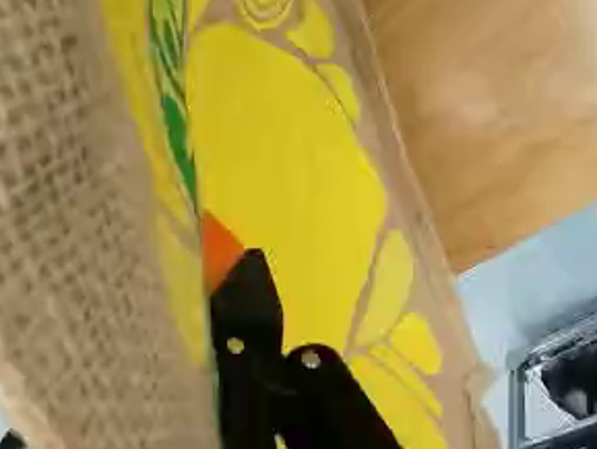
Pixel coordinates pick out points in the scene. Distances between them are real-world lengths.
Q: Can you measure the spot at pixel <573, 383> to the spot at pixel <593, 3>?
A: 0.931 m.
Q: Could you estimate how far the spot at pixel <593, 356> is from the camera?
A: 1.074 m.
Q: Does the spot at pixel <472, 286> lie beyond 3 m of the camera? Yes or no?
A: No.
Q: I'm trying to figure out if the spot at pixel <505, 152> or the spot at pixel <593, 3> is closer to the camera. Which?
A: The spot at pixel <593, 3>.
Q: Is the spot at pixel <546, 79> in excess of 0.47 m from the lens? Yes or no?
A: No.
